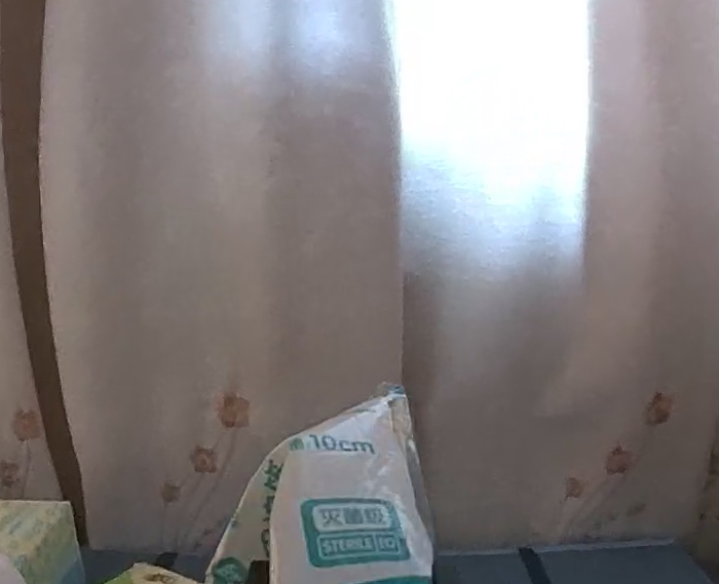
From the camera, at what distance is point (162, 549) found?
13.50 inches

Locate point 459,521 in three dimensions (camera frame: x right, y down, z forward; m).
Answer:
(0.059, 0.132, 0.345)

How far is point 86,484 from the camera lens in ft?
1.10

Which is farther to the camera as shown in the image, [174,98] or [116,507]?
[116,507]

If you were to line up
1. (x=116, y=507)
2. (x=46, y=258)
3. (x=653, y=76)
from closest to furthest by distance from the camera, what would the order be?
(x=653, y=76)
(x=46, y=258)
(x=116, y=507)

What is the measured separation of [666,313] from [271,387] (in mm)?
215

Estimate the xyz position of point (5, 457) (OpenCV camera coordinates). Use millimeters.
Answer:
(-212, 90, 324)

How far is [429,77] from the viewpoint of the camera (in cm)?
30.8

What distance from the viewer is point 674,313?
1.022ft

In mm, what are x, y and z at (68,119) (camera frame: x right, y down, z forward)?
(-148, -96, 296)

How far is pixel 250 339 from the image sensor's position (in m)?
0.32

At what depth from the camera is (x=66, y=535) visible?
27.0cm

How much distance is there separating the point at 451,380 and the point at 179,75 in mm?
210

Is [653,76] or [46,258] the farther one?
[46,258]

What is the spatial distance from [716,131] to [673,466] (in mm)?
194

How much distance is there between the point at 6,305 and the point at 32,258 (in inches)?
1.16

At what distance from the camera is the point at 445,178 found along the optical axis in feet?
1.03

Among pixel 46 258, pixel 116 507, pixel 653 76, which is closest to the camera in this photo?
pixel 653 76

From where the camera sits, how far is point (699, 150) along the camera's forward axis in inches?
11.55

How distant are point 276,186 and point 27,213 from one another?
0.463 feet

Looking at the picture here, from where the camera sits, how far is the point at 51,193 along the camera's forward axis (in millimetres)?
303

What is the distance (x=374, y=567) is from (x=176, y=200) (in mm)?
244
